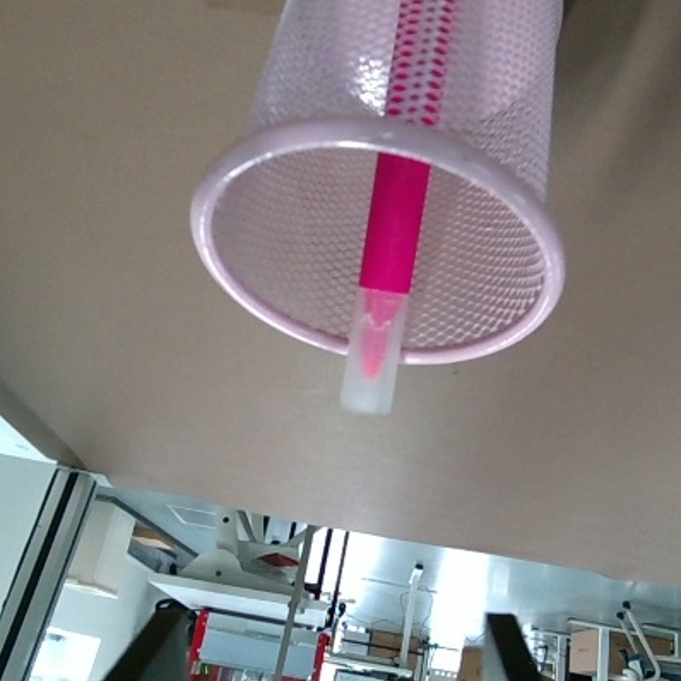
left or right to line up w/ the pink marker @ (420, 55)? right
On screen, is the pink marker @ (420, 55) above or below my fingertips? above
